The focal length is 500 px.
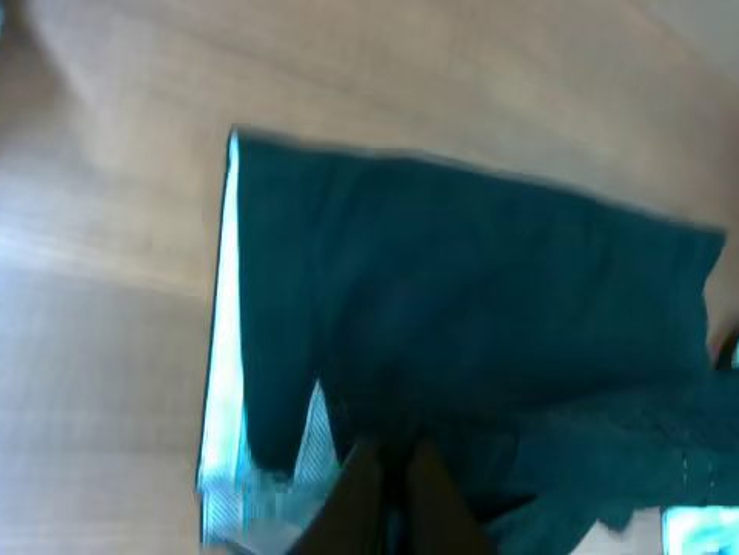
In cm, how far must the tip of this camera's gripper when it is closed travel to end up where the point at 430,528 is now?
3.6

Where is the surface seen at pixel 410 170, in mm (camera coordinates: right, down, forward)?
(29, -75, 348)

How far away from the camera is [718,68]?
1.819ft

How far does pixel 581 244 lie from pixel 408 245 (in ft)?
0.582

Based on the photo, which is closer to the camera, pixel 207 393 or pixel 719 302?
pixel 207 393

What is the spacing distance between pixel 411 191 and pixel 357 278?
74 millimetres

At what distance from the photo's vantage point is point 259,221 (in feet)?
0.970

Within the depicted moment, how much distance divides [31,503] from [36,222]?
0.131m

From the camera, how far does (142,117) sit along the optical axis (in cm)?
27.2

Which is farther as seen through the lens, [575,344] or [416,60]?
[575,344]

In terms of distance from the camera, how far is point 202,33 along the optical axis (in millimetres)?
289

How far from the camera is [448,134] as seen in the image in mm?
369

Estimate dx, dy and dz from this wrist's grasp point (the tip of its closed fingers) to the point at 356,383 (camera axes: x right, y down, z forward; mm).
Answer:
(-13, 32, 221)

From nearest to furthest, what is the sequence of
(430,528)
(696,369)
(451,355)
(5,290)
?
(430,528), (5,290), (451,355), (696,369)

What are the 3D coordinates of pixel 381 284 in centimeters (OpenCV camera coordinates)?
(0.8, 0.5, 33.1)

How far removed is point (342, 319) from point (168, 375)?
0.103 m

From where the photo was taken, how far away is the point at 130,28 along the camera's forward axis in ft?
0.892

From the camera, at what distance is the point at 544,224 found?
15.98 inches

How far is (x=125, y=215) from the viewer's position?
266 mm

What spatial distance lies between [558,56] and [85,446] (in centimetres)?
45.1

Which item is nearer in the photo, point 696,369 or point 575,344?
point 575,344

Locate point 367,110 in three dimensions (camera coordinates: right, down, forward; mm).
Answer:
(-1, -112, 337)

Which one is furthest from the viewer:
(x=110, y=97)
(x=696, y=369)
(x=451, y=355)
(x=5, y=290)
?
(x=696, y=369)

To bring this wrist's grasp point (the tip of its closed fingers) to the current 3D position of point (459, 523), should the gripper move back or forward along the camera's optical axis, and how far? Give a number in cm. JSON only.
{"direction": "back", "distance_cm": 3.5}

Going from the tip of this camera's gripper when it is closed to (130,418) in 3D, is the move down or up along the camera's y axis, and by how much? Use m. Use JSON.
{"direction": "down", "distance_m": 0.038}

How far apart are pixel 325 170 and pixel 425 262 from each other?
0.094 m

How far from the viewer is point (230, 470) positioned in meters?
0.278
